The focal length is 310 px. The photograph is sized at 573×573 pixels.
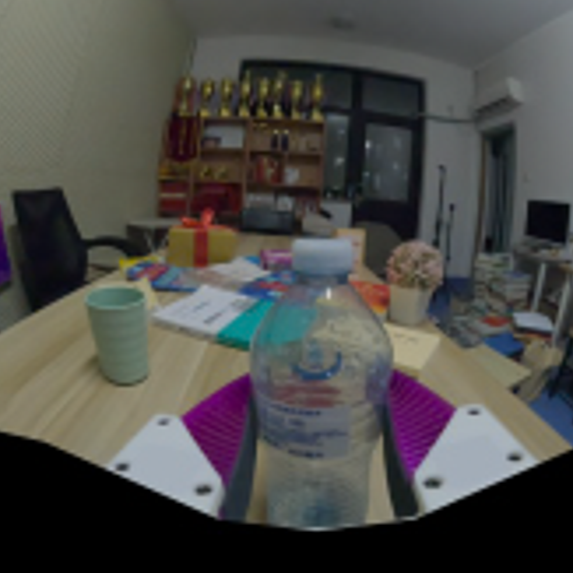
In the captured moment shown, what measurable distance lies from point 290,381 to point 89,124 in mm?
2534

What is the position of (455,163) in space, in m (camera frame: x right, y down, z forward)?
(2.182, -1.568, 3.326)

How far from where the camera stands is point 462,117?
10.057ft

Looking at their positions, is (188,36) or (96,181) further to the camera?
(188,36)

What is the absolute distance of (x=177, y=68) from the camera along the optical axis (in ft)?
9.137

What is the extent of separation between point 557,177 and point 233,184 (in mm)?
3346

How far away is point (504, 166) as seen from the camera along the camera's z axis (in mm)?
2863

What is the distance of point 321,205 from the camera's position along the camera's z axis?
3.461 meters

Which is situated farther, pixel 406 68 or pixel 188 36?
pixel 406 68

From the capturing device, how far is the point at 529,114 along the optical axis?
6.451ft

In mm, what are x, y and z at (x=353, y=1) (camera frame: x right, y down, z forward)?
(579, -2799, 1980)

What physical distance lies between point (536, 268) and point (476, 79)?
276.0 centimetres

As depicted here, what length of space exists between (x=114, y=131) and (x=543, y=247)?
3955 mm

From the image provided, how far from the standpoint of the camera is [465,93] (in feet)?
9.832

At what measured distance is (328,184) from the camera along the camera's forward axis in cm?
348.3

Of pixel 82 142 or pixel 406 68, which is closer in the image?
pixel 82 142

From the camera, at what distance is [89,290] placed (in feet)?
2.076
